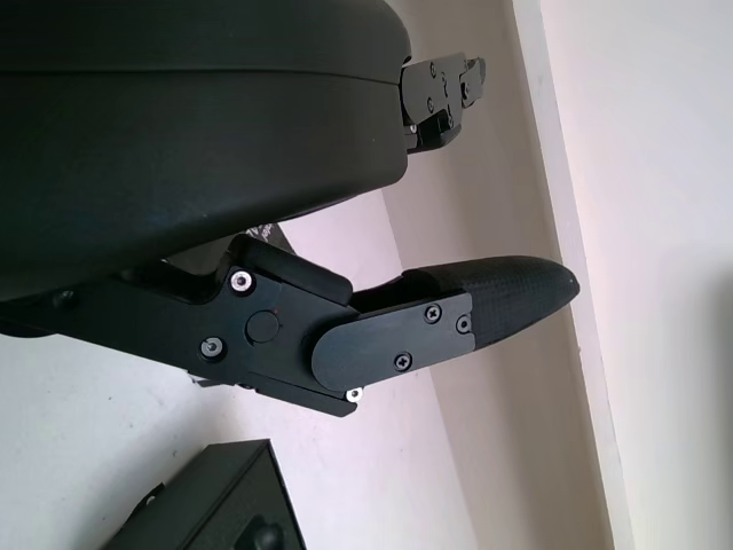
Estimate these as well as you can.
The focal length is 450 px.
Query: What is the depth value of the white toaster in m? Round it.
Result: I can't spot any white toaster.
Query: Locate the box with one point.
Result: column 217, row 504
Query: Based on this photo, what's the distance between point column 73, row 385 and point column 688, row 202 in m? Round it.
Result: ~0.36 meters
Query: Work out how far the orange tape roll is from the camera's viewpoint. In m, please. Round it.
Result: No orange tape roll in view, so I can't say.
